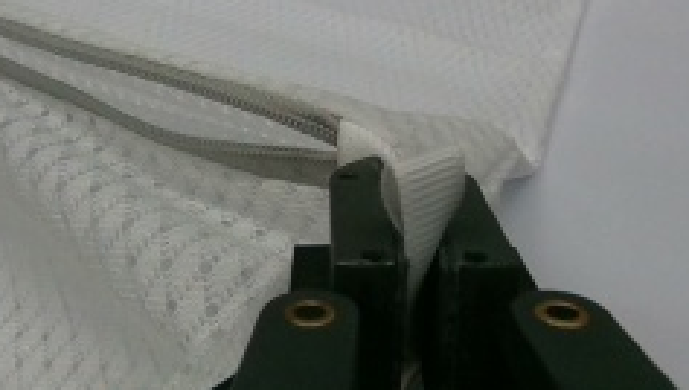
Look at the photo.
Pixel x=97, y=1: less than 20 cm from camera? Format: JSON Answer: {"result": false}
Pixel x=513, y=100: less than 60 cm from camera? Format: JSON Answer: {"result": true}
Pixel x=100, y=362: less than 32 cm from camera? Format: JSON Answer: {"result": true}
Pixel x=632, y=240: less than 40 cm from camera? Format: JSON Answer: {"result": true}
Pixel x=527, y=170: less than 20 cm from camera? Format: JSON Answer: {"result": false}
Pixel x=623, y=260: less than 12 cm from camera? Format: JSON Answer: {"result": false}
